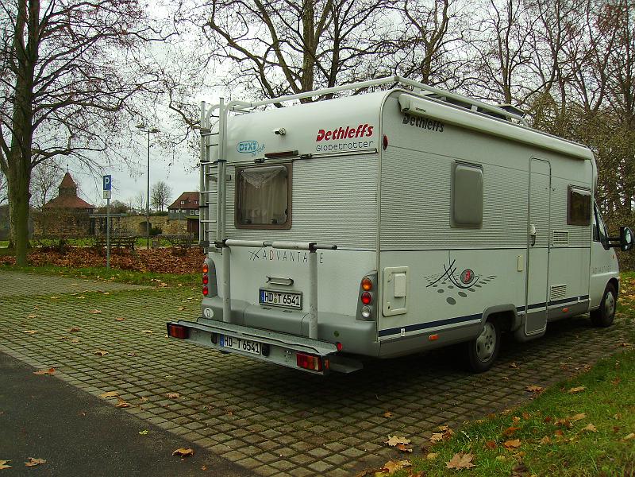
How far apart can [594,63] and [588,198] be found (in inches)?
617

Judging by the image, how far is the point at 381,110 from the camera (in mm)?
5230

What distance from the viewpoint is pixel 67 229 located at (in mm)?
33031

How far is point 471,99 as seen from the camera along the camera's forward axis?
6605 mm

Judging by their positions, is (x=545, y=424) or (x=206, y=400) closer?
(x=545, y=424)

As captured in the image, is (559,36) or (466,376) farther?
(559,36)

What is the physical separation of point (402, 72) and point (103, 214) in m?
9.49

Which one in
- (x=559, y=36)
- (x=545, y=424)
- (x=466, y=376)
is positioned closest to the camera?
(x=545, y=424)

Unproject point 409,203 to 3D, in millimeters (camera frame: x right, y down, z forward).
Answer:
(826, -318, 5512)

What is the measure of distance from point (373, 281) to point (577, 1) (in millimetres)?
19968

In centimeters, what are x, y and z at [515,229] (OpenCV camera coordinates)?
(225, -10, 696)

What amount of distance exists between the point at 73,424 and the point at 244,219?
2.51m

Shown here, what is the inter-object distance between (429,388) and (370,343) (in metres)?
1.43

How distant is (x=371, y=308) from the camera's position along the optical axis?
5191mm

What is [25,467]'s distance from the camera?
13.6ft

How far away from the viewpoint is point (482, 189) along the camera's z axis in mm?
6379

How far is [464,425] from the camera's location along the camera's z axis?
16.2 feet

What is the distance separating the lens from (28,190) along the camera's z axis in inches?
793

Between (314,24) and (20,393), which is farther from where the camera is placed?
(314,24)

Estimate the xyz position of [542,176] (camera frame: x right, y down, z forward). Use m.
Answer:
(2.73, -0.75, 7.42)

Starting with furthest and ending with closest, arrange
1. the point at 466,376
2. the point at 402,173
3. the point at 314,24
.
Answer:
the point at 314,24
the point at 466,376
the point at 402,173

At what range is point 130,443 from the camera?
182 inches

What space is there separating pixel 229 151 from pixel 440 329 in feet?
9.28
